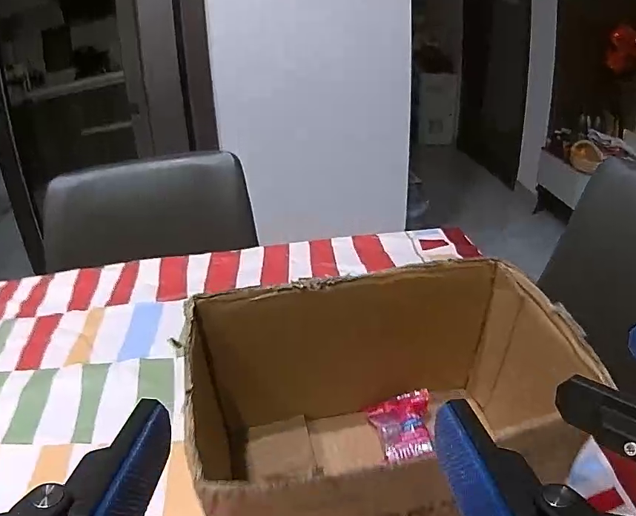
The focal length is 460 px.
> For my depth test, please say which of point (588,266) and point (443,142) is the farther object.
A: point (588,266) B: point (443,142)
B
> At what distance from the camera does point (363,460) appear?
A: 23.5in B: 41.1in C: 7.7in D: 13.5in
D
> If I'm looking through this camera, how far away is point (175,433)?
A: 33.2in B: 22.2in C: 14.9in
C
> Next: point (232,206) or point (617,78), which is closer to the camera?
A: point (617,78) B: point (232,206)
B
